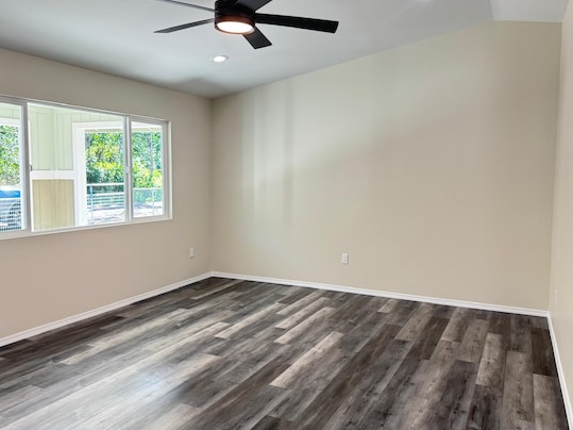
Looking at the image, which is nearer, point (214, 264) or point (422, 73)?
point (422, 73)

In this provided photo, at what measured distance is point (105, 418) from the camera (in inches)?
98.9

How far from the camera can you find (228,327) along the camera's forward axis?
403cm

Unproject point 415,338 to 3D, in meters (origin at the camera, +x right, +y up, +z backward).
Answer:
(1.09, -1.05, -3.73)

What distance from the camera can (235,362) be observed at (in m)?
3.27

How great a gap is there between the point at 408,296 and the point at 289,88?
2839mm

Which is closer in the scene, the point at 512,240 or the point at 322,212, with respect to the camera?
the point at 512,240

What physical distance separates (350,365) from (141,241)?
2.82 m

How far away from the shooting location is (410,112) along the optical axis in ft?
15.6

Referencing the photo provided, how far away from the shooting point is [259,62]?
4581mm

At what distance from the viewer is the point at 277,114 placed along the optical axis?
18.0 feet

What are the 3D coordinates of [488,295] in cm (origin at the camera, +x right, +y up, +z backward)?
(209, -83, -453)

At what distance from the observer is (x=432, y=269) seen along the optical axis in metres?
4.75

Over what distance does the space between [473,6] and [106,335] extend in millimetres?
4314

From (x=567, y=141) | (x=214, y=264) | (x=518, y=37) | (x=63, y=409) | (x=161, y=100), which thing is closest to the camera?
(x=63, y=409)

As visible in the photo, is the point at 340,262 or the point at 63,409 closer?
the point at 63,409

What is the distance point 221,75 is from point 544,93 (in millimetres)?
3298

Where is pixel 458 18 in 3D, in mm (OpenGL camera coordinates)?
(1628, 1854, -4100)

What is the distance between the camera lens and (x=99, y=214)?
451 cm

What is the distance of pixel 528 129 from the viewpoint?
4249 millimetres

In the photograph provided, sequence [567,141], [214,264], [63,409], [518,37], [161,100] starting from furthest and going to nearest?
[214,264] > [161,100] > [518,37] > [567,141] > [63,409]

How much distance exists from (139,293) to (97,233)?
90cm

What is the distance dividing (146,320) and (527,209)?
3.87 metres
